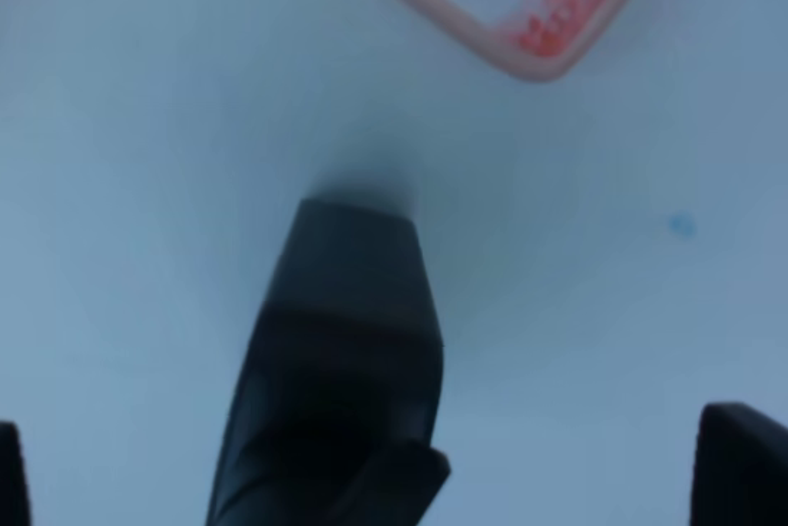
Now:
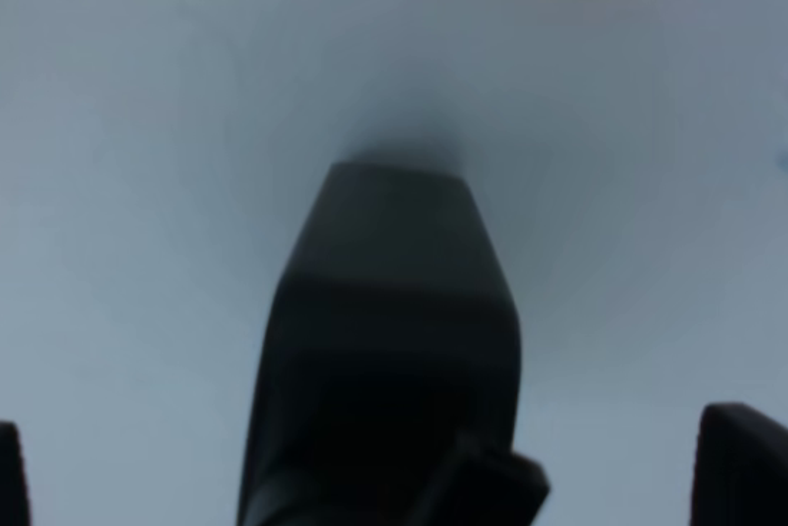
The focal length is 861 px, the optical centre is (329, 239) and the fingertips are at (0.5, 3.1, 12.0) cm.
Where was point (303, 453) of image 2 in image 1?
[270, 441]
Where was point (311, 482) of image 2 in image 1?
[275, 462]
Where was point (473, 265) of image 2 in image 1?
[412, 302]
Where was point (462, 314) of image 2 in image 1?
[399, 342]
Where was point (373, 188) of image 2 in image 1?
[337, 226]
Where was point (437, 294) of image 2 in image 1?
[382, 324]
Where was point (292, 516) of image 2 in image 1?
[260, 486]
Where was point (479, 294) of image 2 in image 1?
[416, 327]
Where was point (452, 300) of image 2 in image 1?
[393, 330]
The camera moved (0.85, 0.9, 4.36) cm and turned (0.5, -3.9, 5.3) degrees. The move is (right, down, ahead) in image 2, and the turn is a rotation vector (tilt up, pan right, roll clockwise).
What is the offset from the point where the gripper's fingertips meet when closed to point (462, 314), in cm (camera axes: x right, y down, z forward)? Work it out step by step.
Same point in image 1: (399, 342)
Lens distortion: small
Without the rotation = (399, 342) rotated by (-0.5, 3.9, -5.3) degrees = (468, 341)
Disparity in y = 341 − 314 = 27 px
Pixels from centre = 341 − 239 = 102 px
Depth = (focal length × move down − pixels from centre × move ahead) / disparity = (861 × 0.9 − 102 × 4.36) / 27 = (774.9 − 444.72) / 27 = 330.18 / 27 = 12.2 cm
Right of the camera = (x − centre x) × depth / focal length = (462 − 329) × 12.2 / 861 = 1.9 cm
Down from the camera = (y − centre y) × depth / focal length = (314 − 239) × 12.2 / 861 = 1.1 cm
From the fingertips = (right, down, depth) − fingertips = (1.9, 1.1, 12.2) − (0.5, 3.1, 12.0) = (1.4, -2.0, 0.2) cm
Between the fingers? maybe
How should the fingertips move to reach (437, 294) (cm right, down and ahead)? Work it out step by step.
Same point in image 1: (382, 324)
Lens distortion: small
Without the rotation = (382, 324) rotated by (-0.5, 3.9, -5.3) degrees = (449, 324)
Disparity in y = 324 − 294 = 30 px
Pixels from centre = 324 − 239 = 85 px
Depth = (focal length × move down − pixels from centre × move ahead) / disparity = (861 × 0.9 − 85 × 4.36) / 30 = (774.9 − 370.6) / 30 = 404.3 / 30 = 13.5 cm
Right of the camera = (x − centre x) × depth / focal length = (437 − 329) × 13.5 / 861 = 1.7 cm
Down from the camera = (y − centre y) × depth / focal length = (294 − 239) × 13.5 / 861 = 0.9 cm
From the fingertips = (right, down, depth) − fingertips = (1.7, 0.9, 13.5) − (0.5, 3.1, 12.0) = (1.2, -2.2, 1.5) cm
Between the fingers? no
